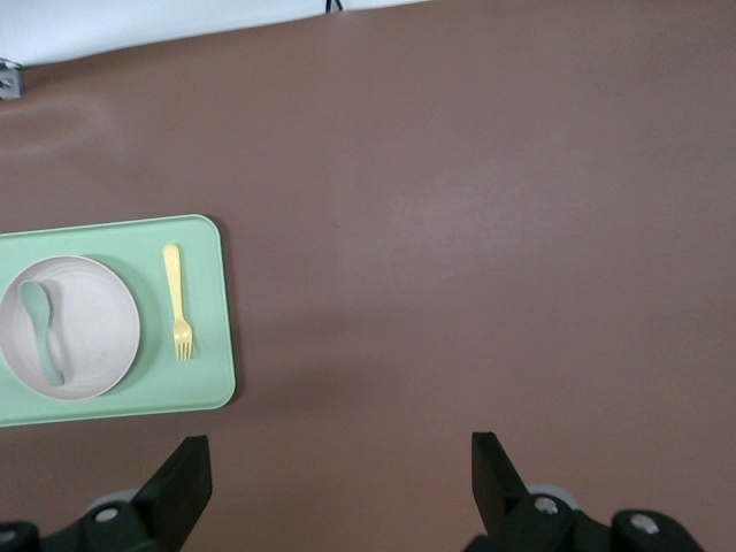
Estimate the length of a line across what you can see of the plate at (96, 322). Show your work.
True span ~ 20.0 cm
Edge pixels: (70, 255), (70, 399)
Span in the image = 399 - 255 = 144 px
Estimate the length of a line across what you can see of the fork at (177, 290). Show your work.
True span ~ 15.9 cm
Edge pixels: (171, 243), (186, 359)
Span in the image = sqrt((186 - 171)**2 + (359 - 243)**2) = 117 px
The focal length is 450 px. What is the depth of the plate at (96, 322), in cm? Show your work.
Depth = focal length * true span / span in the image = 450 * 20.0 / 144 = 62.5 cm
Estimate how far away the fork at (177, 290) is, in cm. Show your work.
Depth = focal length * true span / span in the image = 450 * 15.9 / 117 = 61.2 cm
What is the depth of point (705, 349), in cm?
58.7
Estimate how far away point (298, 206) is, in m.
0.601
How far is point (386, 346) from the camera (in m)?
0.603
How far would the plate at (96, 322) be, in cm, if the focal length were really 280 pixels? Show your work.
Depth = focal length * true span / span in the image = 280 * 20.0 / 144 = 38.9 cm
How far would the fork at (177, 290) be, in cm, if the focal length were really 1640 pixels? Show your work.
Depth = focal length * true span / span in the image = 1640 * 15.9 / 117 = 222.9 cm
